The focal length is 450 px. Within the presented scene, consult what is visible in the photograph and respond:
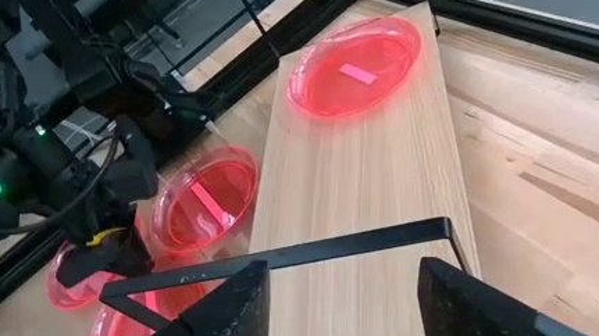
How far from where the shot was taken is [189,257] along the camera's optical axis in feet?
1.695

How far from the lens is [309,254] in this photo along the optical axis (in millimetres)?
208

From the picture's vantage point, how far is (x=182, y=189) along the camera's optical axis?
0.604 m

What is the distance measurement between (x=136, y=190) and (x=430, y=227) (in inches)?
13.90

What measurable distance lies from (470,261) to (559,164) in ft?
0.451

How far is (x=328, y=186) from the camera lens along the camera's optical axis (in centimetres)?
42.1

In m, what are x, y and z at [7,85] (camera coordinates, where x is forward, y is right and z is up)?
(0.393, -0.251, 0.071)

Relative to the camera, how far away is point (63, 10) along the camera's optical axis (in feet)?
1.663

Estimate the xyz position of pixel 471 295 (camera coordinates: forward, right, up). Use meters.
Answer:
(0.081, 0.032, -0.024)

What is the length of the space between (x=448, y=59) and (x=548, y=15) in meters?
0.106

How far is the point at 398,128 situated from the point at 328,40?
184 mm

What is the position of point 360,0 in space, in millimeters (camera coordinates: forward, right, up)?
(697, 92, 250)

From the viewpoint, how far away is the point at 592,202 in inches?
13.64

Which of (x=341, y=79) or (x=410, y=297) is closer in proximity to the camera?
(x=410, y=297)

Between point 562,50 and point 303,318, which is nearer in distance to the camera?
point 303,318

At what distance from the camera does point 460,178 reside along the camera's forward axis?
14.21 inches

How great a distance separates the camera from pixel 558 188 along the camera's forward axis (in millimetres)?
366

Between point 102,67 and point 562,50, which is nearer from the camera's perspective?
point 562,50

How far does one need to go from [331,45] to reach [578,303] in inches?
14.92

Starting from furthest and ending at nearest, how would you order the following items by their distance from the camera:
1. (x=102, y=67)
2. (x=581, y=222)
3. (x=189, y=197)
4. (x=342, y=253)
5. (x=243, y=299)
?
(x=189, y=197), (x=102, y=67), (x=581, y=222), (x=342, y=253), (x=243, y=299)

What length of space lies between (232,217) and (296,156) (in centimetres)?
11.7

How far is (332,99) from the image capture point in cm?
50.1

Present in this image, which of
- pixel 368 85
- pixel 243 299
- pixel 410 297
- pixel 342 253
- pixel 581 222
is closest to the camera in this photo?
pixel 243 299
